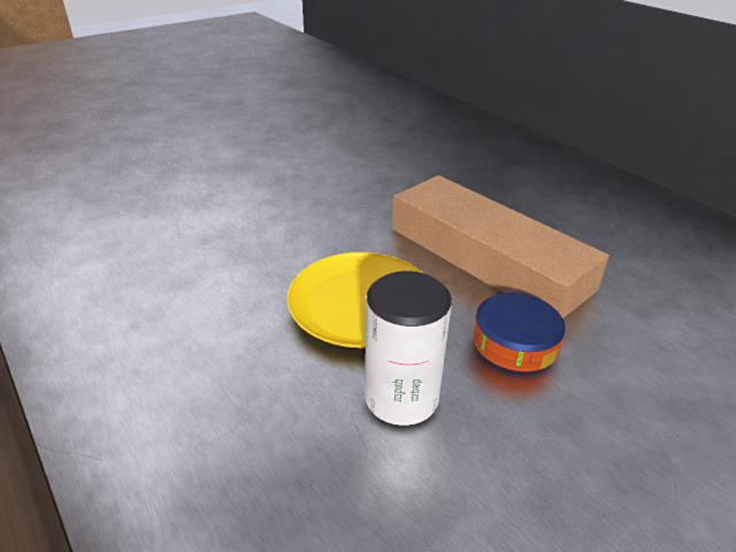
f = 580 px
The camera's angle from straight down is 53°.
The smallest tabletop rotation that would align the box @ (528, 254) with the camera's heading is 44°.
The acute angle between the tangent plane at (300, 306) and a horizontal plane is 20°.
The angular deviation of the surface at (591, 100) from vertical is 0°.
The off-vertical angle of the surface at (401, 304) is 90°.
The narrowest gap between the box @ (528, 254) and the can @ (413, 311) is 6.3 inches.
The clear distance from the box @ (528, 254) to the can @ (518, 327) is 0.6 inches.
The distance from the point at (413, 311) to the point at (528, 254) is 9.3 inches.
